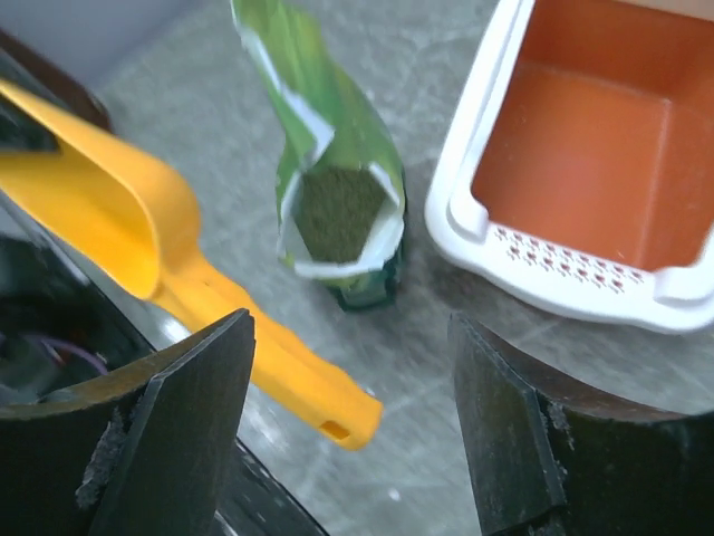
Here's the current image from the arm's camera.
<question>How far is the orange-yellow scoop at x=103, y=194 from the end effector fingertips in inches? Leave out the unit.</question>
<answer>5.4</answer>
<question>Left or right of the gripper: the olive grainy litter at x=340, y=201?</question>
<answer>left</answer>
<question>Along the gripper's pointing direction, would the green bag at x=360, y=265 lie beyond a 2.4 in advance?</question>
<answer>Yes.</answer>
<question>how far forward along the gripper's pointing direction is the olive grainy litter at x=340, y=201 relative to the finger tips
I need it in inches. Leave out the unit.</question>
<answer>10.5</answer>
